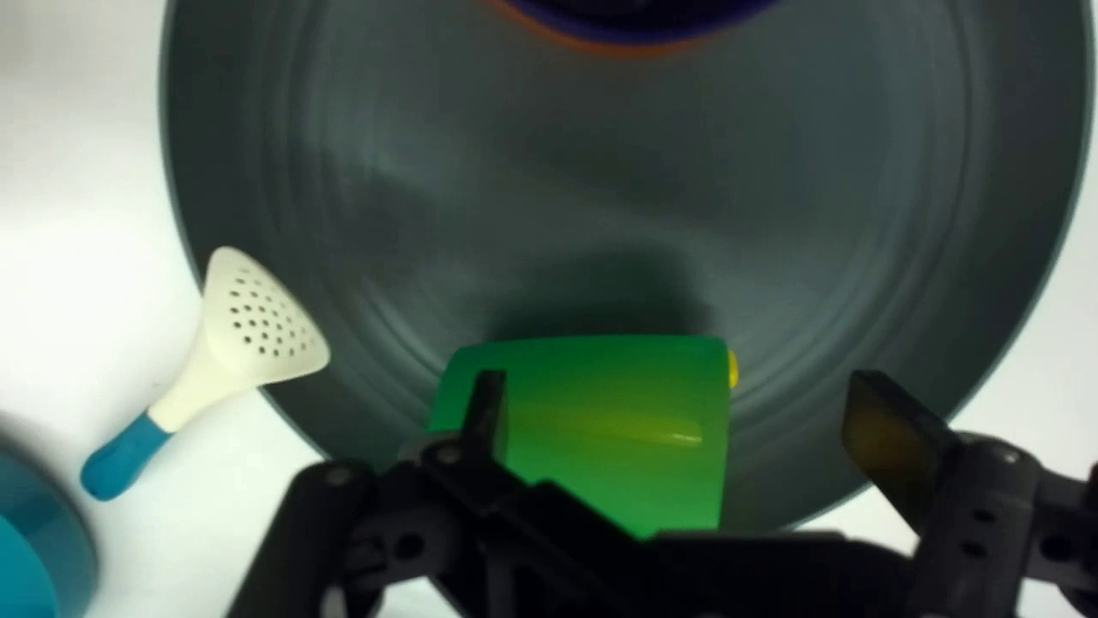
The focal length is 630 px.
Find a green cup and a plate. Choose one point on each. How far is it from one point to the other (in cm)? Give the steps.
Green cup: pixel (591, 411), depth ≈ 17.1 cm
Plate: pixel (558, 172), depth ≈ 20.6 cm
Offset across the image ≈ 7.3 cm
Depth offset = 20.6 - 17.1 = 3.5 cm
Distance = √(offset across the image² + depth offset²) = √(7.3² + 3.5²) = 8.1 cm
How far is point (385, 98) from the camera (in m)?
0.199
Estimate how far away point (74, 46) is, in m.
0.197
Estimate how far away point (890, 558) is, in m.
0.091
